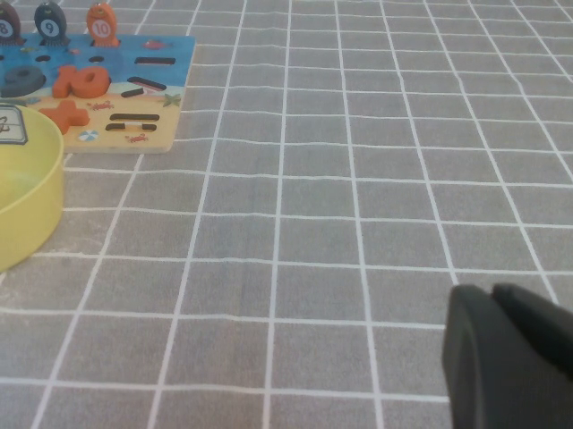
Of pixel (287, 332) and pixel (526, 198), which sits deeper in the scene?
pixel (526, 198)
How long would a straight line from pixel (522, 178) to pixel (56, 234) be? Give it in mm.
291
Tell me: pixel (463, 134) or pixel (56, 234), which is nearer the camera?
pixel (56, 234)
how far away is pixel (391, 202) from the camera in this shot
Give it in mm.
336
